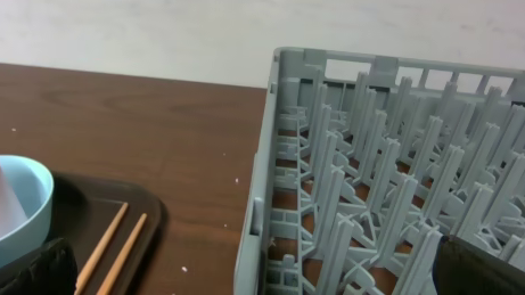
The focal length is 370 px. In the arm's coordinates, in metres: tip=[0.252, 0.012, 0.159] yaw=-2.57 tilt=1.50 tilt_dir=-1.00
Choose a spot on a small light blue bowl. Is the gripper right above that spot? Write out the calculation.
Small light blue bowl: at (27, 174)
Where the gripper would land: below the image
Error right in the image: about -0.185 m
Error up in the image: about 0.193 m
Image right, in the arm's axes = (cos(yaw), sin(yaw)) = (cos(-2.57), sin(-2.57)) = (-0.841, -0.541)
Image up, in the arm's axes = (-sin(yaw), cos(yaw)) = (0.541, -0.841)
Move = error right * image right + error up * image up = -0.185 * (-0.841, -0.541) + 0.193 * (0.541, -0.841) = (0.260, -0.062) m
Target = tip + move = (0.252, 0.012) + (0.260, -0.062) = (0.512, -0.050) m
Length of the move = sqrt(0.260^2 + (-0.062)^2) = 0.267 m
Lined up (within 0.02 m)? 0.267 >= 0.02, so no
